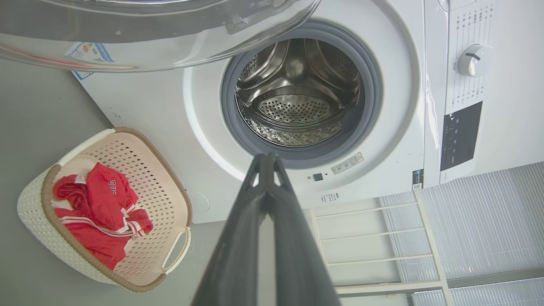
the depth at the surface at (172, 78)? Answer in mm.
444 mm
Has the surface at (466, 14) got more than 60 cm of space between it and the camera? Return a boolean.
false
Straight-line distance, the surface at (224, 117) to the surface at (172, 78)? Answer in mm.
138 mm
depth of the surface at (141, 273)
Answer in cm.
43.2 cm
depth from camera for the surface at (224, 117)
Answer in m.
0.504 m
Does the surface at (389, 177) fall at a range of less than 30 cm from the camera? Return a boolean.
false
